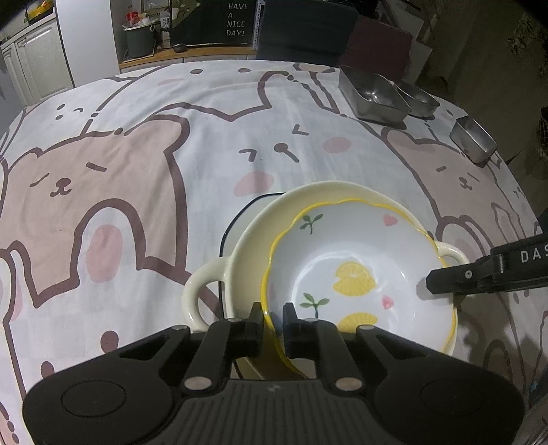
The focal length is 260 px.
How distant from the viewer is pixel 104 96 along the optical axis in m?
0.327

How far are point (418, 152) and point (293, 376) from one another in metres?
0.409

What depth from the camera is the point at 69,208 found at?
0.226 metres

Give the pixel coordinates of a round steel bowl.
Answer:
(420, 98)

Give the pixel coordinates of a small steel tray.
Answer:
[474, 142]

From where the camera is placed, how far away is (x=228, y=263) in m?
0.162

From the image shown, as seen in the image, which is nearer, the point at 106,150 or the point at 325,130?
the point at 106,150

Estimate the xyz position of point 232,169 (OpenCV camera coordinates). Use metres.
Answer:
(-0.046, -0.092, 0.279)

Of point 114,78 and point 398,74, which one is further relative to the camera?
point 398,74

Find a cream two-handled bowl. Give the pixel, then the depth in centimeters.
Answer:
(260, 226), 17.6 centimeters

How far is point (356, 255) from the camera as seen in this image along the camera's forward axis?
7.97 inches

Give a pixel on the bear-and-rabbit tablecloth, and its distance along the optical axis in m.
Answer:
(137,164), 0.265 m

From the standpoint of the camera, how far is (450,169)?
365 mm

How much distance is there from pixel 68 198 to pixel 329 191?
294 millimetres

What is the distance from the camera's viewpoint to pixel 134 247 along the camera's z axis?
222 millimetres

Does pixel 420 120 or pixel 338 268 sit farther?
pixel 420 120

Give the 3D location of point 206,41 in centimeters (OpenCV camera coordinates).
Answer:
(-51.2, -159.6, 143.0)

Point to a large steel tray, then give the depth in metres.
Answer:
(373, 96), 0.425 metres

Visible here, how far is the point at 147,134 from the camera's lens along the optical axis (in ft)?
0.949

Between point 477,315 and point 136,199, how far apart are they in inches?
17.16

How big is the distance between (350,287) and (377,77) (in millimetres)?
452

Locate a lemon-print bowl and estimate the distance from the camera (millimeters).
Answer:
(356, 260), 201 millimeters

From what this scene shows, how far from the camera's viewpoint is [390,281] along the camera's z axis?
0.196 m
